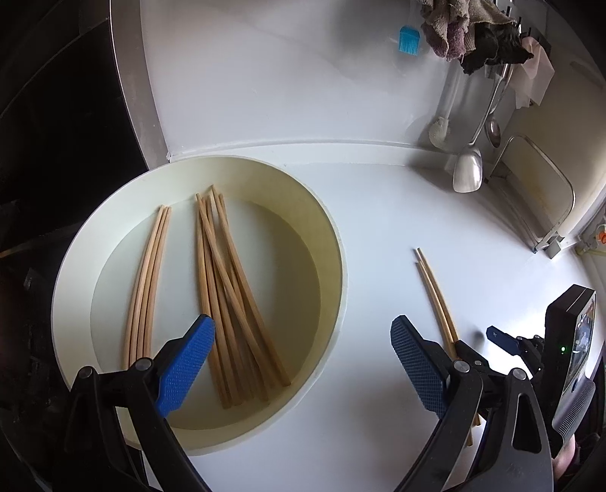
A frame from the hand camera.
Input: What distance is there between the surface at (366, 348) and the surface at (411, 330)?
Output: About 12.7 cm
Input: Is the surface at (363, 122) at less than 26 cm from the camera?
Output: No
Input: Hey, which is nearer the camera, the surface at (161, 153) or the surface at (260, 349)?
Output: The surface at (260, 349)
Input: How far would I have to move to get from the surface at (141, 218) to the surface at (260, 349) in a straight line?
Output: About 22.2 cm
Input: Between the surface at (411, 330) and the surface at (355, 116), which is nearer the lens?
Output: The surface at (411, 330)
